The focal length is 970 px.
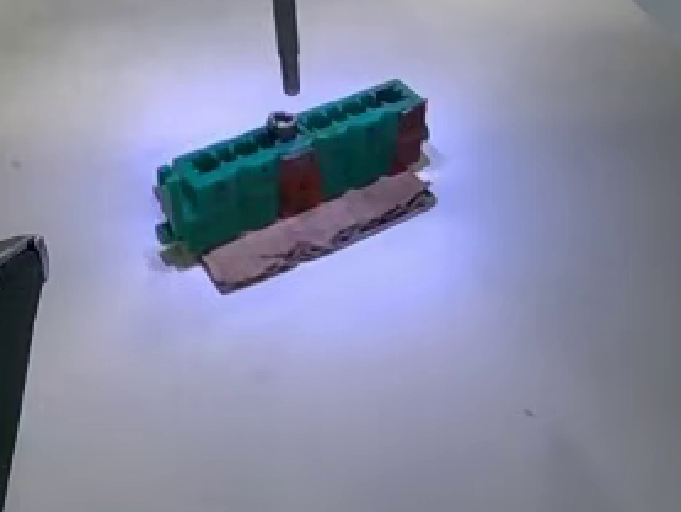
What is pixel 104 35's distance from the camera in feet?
0.646

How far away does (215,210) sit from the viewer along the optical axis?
15.2 centimetres

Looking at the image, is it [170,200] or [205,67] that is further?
[205,67]

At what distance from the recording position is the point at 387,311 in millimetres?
146

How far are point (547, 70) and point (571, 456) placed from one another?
8.8 centimetres

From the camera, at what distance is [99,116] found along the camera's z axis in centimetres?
17.8

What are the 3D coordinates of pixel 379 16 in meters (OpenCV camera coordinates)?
(0.008, -0.051, 0.203)

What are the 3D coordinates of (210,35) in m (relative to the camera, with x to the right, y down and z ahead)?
(-0.027, -0.045, 0.197)

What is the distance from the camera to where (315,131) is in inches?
6.25

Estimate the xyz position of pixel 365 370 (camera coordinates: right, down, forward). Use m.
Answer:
(0.003, 0.016, 0.138)

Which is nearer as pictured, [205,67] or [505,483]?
[505,483]

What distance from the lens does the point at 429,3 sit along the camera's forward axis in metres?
0.207

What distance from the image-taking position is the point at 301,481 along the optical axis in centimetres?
12.4

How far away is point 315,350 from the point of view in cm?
14.1

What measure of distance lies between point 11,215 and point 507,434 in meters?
0.087

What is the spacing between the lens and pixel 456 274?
152 millimetres

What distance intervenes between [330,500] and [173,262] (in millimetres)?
50

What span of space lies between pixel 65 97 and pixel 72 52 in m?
0.015

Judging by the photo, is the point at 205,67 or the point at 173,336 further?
the point at 205,67

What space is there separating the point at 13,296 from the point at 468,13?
138mm
